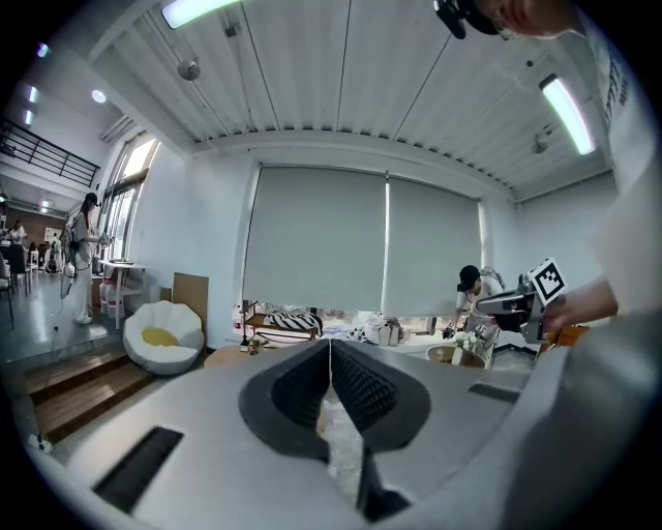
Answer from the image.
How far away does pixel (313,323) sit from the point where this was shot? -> Around 1.38 m.
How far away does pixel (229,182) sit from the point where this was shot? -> Around 1.65 m.
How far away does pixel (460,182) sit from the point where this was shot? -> Around 1.81 m.
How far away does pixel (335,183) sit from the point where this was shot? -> Around 1.88 m.
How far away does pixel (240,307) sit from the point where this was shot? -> Around 1.68 m.
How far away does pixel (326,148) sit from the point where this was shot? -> Around 1.68 m.
